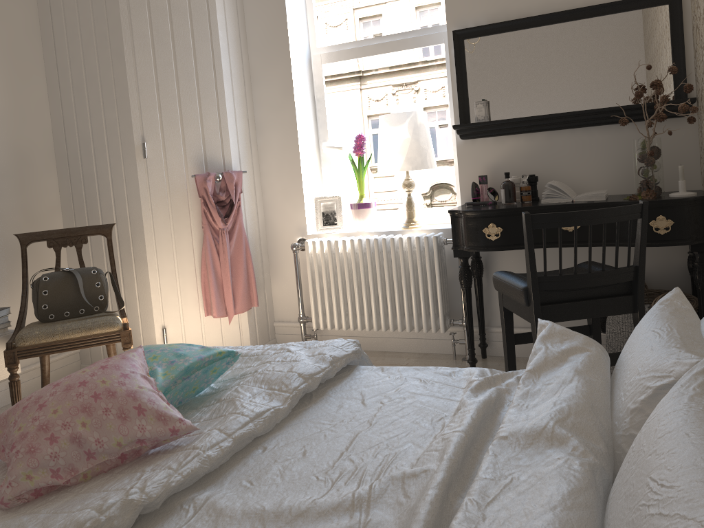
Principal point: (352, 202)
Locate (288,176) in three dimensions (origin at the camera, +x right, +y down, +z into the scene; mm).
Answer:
(-384, -161, 3667)

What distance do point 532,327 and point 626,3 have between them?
5.43 ft

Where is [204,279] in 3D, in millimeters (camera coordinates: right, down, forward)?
(-823, 427, 3387)

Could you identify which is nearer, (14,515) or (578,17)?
(14,515)

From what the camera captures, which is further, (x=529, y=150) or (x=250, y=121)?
(x=250, y=121)

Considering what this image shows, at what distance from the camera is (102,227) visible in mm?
3181

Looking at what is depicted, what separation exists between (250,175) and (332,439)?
8.18 feet

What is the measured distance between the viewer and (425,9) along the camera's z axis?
139 inches

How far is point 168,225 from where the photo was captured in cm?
336

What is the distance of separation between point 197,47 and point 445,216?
1.71 metres

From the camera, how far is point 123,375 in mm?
1327

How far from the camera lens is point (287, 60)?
360 cm

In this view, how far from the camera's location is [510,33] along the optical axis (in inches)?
121

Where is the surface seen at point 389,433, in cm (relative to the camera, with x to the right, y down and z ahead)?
(8, 50, 132)

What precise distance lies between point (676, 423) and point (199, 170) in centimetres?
297

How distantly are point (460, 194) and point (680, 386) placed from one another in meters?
2.39

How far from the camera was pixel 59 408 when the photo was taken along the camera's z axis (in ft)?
4.00

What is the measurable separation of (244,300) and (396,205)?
1.06 meters

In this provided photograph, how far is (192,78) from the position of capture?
3394 millimetres

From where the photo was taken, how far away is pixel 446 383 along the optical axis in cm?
159

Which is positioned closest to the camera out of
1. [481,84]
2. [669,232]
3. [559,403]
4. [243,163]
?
[559,403]

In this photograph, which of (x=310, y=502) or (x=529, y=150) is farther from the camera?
(x=529, y=150)

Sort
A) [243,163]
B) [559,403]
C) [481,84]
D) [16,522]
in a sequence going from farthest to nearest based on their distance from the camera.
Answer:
[243,163]
[481,84]
[559,403]
[16,522]
